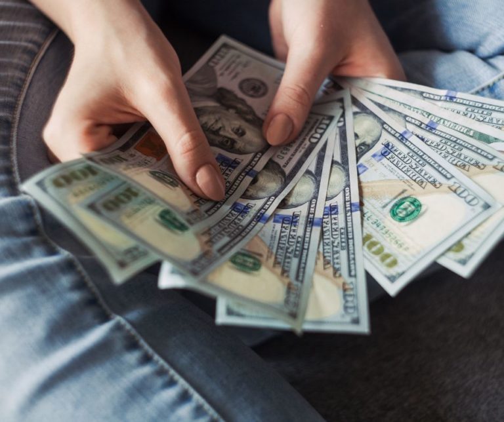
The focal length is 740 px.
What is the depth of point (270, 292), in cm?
36.7
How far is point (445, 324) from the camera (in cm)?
53.2
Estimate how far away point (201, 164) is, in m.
0.402
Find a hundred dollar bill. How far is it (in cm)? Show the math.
Pixel: (231, 223)
Endpoints: (133, 237), (340, 113)
Size in pixels = √((340 − 133)² + (237 − 113)²) = 241 px
Actual size ≈ 12.5 cm
Distance = focal length × actual size / size in pixels = 740 × 12.5 / 241 = 38.4 cm
